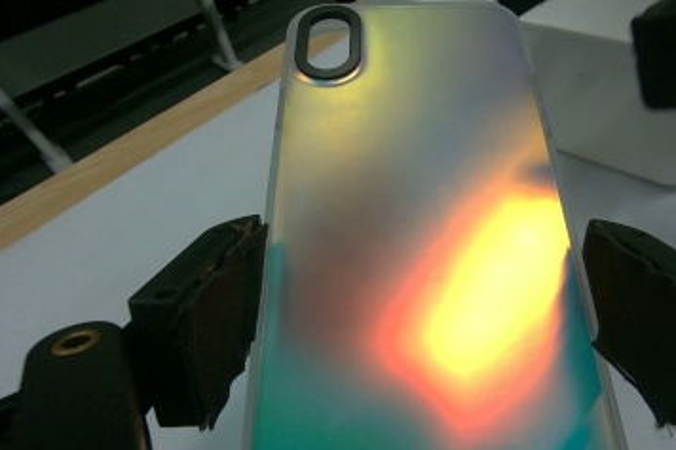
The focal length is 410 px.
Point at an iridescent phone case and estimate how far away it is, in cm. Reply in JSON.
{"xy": [418, 236], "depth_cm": 8.4}
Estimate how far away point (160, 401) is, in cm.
6.6
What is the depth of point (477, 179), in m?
0.091
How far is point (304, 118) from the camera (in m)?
0.097
